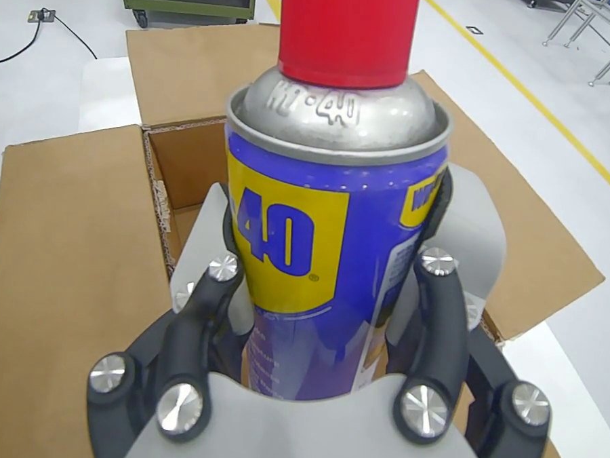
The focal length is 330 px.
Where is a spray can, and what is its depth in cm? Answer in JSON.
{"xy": [337, 146], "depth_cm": 7.5}
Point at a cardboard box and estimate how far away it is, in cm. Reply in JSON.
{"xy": [85, 247], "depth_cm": 23.9}
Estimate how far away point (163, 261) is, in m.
0.24
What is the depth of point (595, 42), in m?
2.83
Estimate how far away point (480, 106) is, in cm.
178.2
